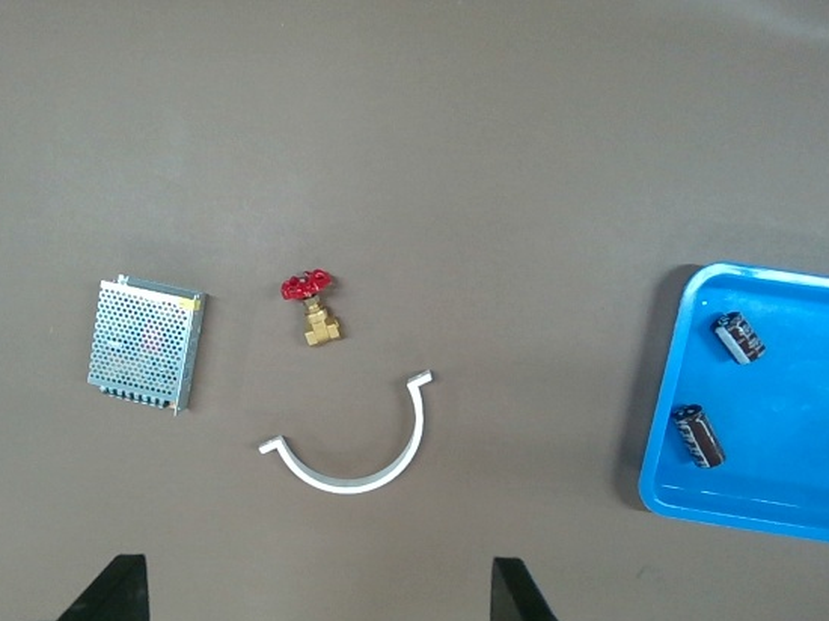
For this image, determine the depth of the white curved clip.
=> 630mm
The perforated metal box width?
=> 105mm
Find the distance between the perforated metal box and the camera.
=> 595mm
What's the distance to the capacitor located at (691, 421) from the camera position?
=> 589mm
